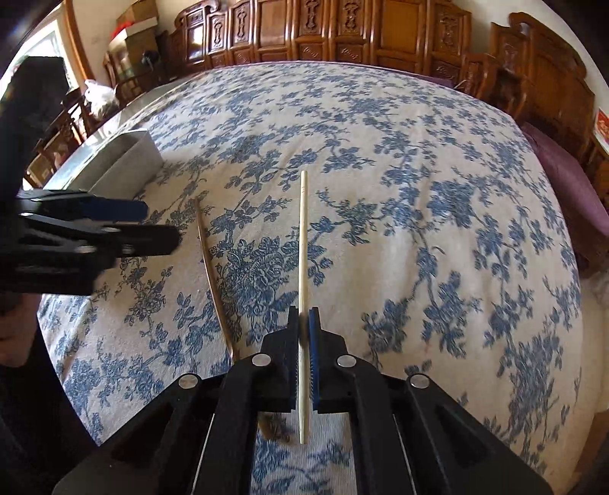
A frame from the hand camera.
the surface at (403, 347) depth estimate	0.123 m.
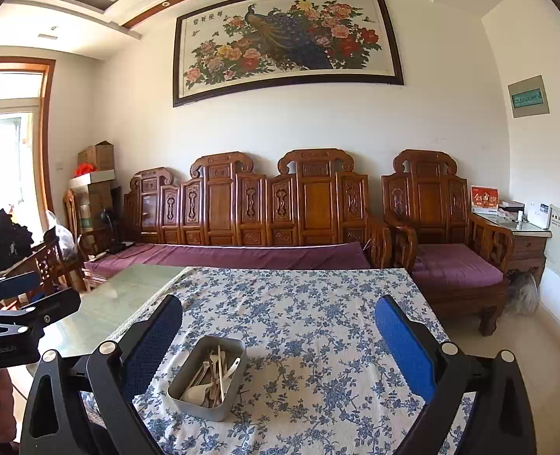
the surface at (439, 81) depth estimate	1.256 m.
